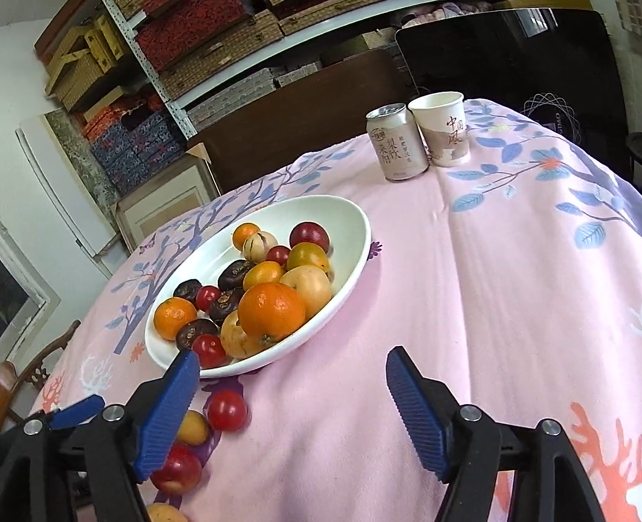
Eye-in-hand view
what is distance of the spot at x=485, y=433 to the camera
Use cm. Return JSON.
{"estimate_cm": 6.4}

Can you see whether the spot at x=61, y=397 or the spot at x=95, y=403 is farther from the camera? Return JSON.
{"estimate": "spot at x=61, y=397"}

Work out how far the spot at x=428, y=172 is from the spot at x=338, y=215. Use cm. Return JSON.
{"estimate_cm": 14.2}

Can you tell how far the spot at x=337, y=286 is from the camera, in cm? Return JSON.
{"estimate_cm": 26.1}

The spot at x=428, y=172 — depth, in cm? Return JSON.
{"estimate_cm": 36.6}

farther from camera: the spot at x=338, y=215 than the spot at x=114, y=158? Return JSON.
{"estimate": false}

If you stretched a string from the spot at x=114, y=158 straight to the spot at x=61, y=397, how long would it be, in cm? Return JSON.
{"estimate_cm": 142.0}

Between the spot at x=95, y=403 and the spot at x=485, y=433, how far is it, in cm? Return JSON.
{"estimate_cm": 29.1}

